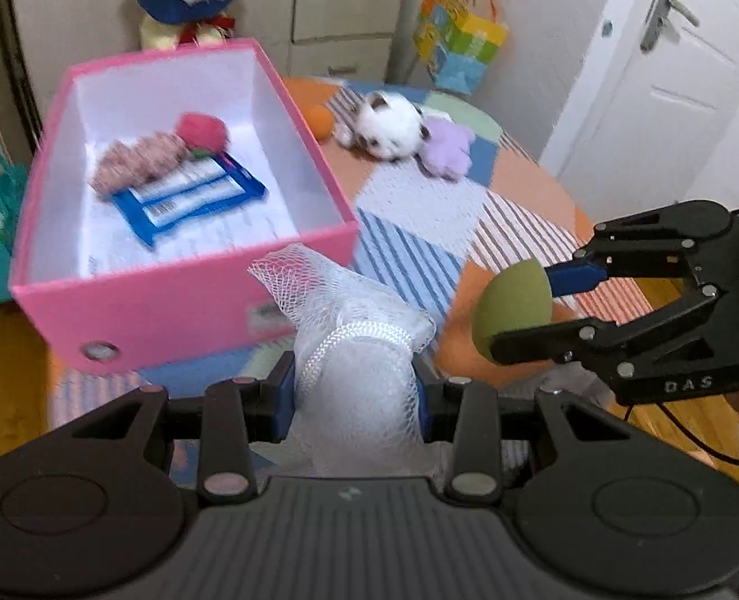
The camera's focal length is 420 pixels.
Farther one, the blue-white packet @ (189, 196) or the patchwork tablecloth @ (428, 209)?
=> the patchwork tablecloth
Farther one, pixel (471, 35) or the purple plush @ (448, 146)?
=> pixel (471, 35)
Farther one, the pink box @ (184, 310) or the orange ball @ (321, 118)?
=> the orange ball
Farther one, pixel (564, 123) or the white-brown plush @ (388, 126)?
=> pixel (564, 123)
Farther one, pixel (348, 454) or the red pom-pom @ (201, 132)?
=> the red pom-pom @ (201, 132)
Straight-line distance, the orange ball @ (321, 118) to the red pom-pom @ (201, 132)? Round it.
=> roughly 14 cm
